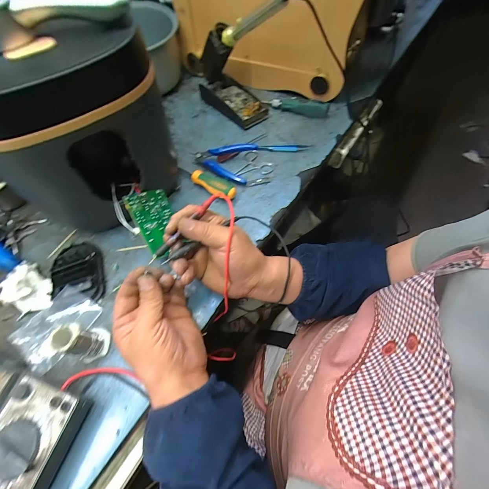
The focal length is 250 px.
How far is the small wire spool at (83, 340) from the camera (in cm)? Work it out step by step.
Edge pixels: (49, 336), (109, 348)
Actual size parallel to the image plane ≈ 7.2 cm
Size in pixels = √((109 - 49)² + (348 - 336)²) = 61 px
Depth = focal length × actual size / size in pixels = 250 × 7.2 / 61 = 29.5 cm
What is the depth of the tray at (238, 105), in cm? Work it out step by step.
Edge pixels: (200, 83), (257, 124)
Actual size parallel to the image plane ≈ 15.3 cm
Size in pixels = √((257 - 200)² + (124 - 83)²) = 70 px
Depth = focal length × actual size / size in pixels = 250 × 15.3 / 70 = 54.6 cm
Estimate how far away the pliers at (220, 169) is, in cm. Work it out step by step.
Edge pixels: (195, 160), (257, 146)
Actual size parallel to the image plane ≈ 11.6 cm
Size in pixels = √((257 - 195)² + (160 - 146)²) = 64 px
Depth = focal length × actual size / size in pixels = 250 × 11.6 / 64 = 45.3 cm
